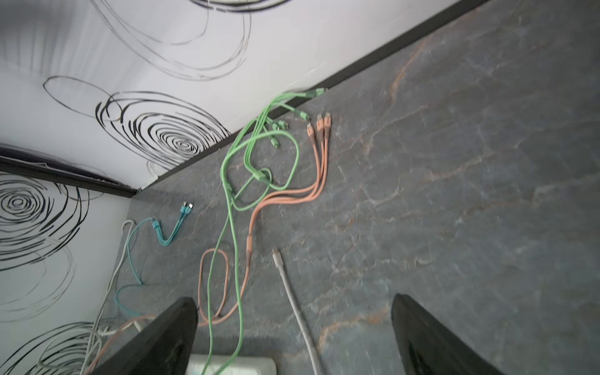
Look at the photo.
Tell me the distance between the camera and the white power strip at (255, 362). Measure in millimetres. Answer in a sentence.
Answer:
The depth is 245mm.
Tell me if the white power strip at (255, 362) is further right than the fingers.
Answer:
Nope
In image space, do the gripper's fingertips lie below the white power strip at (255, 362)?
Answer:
Nope.
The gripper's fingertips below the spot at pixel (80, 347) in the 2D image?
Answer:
Nope.
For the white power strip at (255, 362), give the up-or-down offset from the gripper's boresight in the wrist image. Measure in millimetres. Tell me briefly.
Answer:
Target offset 193mm down.
